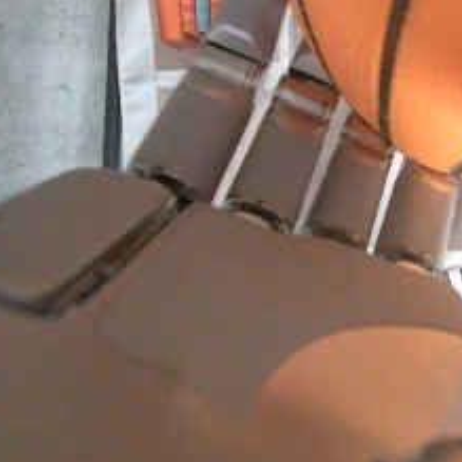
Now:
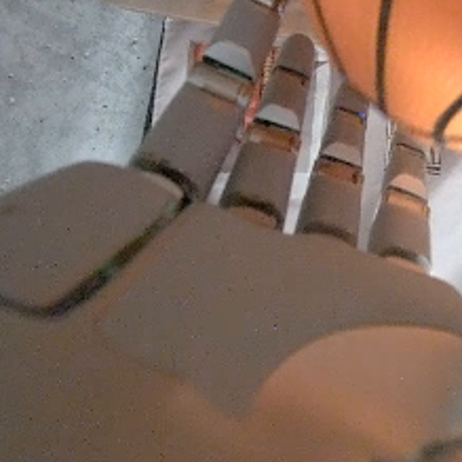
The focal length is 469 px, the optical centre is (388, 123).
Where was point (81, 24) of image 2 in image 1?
out of view
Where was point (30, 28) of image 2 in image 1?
out of view
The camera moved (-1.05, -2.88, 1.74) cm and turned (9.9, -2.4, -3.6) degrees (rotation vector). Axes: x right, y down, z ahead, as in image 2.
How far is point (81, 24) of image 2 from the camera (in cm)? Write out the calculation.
Match in image 1: out of view, so can't triangulate
Depth ≈ 51.9 cm
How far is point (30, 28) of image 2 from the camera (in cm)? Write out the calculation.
Match in image 1: out of view, so can't triangulate
Depth ≈ 46.0 cm
